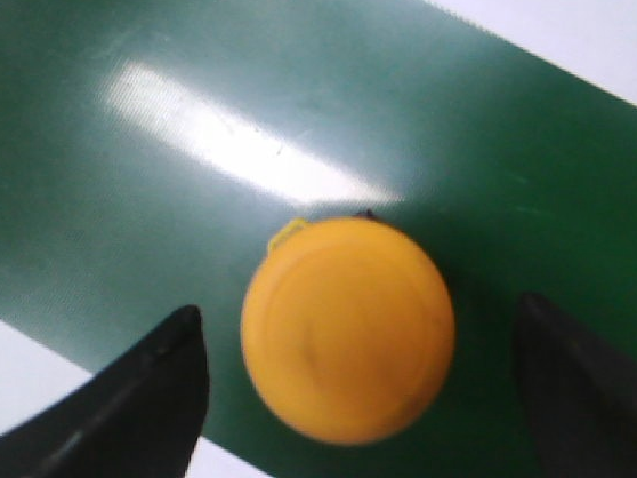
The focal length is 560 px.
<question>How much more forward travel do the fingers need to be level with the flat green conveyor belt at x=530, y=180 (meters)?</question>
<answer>0.066 m</answer>
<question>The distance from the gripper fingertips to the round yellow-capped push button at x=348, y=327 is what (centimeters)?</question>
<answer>1.0 cm</answer>
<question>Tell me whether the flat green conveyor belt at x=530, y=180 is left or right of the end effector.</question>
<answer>Right</answer>
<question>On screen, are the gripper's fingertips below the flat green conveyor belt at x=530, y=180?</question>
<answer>Yes</answer>
